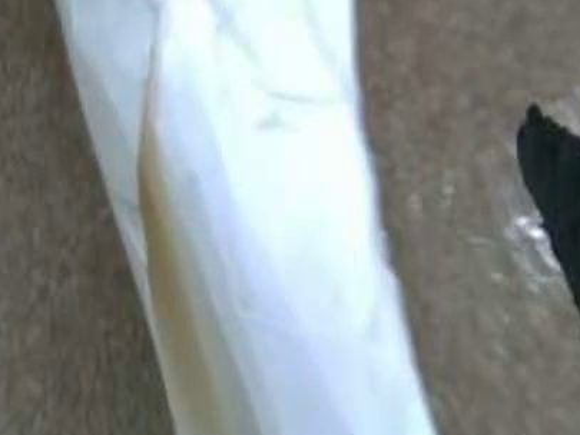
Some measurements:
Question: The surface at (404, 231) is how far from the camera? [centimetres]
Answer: Roughly 21.6cm

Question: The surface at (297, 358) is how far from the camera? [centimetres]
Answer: Roughly 15.1cm

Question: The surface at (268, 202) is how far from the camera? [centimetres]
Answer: Roughly 15.3cm

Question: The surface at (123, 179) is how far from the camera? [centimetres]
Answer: Roughly 15.9cm

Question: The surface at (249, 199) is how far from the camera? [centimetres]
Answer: Roughly 15.2cm

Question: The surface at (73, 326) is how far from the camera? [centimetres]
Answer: Roughly 19.7cm

